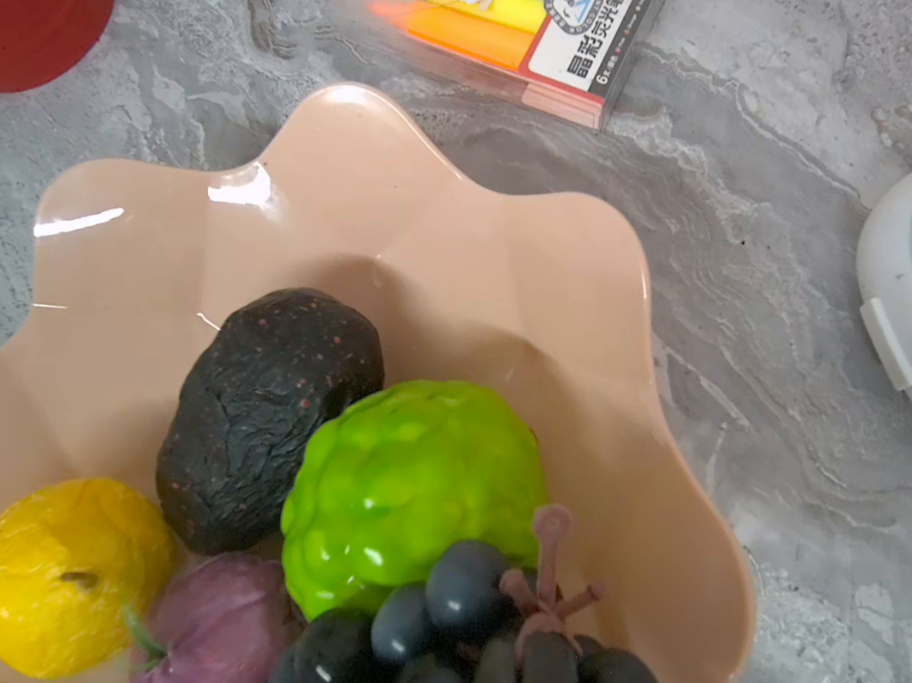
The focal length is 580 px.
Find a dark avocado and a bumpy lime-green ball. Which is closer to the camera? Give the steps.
Dark avocado: pixel (263, 417), depth ~ 17.0 cm
Bumpy lime-green ball: pixel (413, 485), depth ~ 13.9 cm
Comparison: 13.9 < 17.0
Closer: bumpy lime-green ball
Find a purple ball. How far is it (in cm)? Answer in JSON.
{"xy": [211, 657], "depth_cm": 15.1}
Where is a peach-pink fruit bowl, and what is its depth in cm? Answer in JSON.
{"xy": [276, 228], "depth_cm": 20.9}
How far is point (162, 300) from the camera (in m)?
0.212
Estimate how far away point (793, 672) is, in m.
0.187
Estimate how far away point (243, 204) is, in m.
0.205
